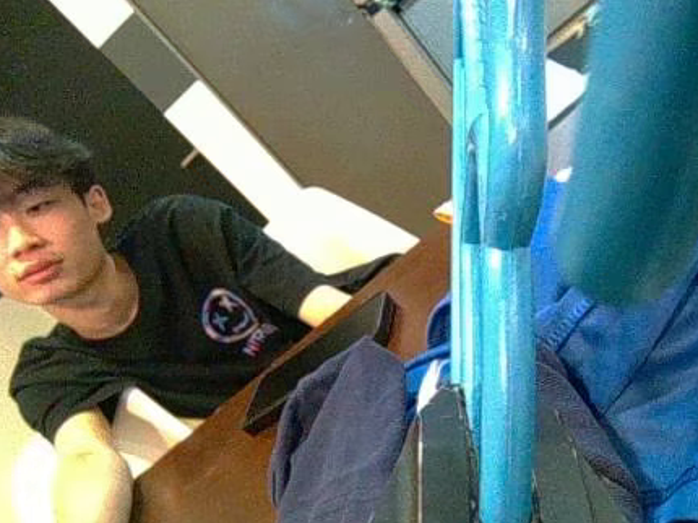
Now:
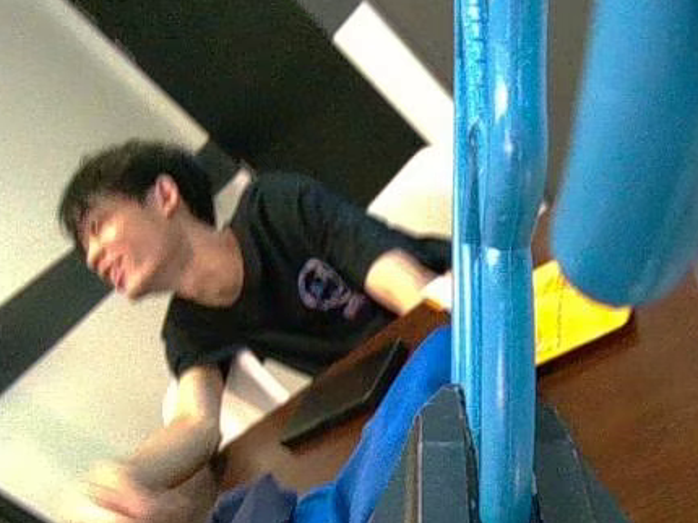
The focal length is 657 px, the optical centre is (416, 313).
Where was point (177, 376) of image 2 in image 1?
[46, 429]
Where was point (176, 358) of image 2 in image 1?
[44, 408]
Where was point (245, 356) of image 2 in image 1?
[134, 396]
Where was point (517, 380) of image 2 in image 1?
moved
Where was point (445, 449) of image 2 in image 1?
on the gripper
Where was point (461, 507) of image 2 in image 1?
on the gripper
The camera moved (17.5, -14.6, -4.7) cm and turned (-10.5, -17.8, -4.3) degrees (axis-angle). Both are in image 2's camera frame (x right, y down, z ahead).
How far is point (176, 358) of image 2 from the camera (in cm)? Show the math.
Same point in image 1: (44, 408)
Lens distortion: small
Without the rotation = (44, 408) rotated by (10.5, 17.8, 4.3) degrees = (280, 265)
Shift in x = 280 − 176 = 104 px
Pixels from centre = 280 − 416 = -136 px
Depth = (focal length × move right − pixels from centre × move ahead) ÷ shift = (657 × 17.5 − (-136) × (-4.7)) ÷ 104 = (11497.5 − 639.2) ÷ 104 = 10858.3 ÷ 104 = 104.4 cm
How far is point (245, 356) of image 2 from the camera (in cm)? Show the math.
Same point in image 1: (134, 396)
Lens distortion: small
Without the rotation = (134, 396) rotated by (10.5, 17.8, 4.3) degrees = (354, 260)
Shift in x = 354 − 245 = 109 px
Pixels from centre = 354 − 416 = -62 px
Depth = (focal length × move right − pixels from centre × move ahead) ÷ shift = (657 × 17.5 − (-62) × (-4.7)) ÷ 109 = (11497.5 − 291.4) ÷ 109 = 11206.1 ÷ 109 = 102.8 cm
